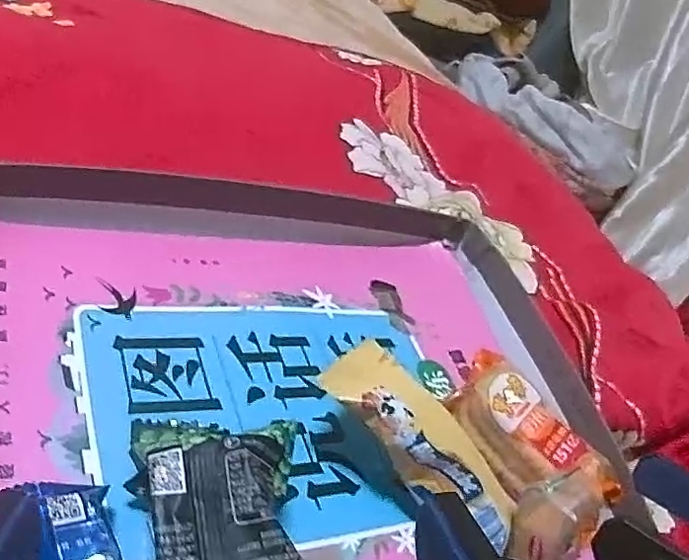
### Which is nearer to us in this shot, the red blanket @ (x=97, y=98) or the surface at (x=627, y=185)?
The red blanket @ (x=97, y=98)

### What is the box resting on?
It is resting on red fabric with a floral design.

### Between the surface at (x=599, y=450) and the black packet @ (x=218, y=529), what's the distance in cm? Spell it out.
Twenty-two centimetres

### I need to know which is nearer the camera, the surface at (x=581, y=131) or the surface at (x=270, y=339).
The surface at (x=270, y=339)

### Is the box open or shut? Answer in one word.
Open

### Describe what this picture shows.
Several packaged snacks lie on a pink and blue printed surface with Chinese characters inside a shallow box, with the gripper's dark tips at the bottom edge.

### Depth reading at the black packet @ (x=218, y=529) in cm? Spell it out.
Fifteen centimetres

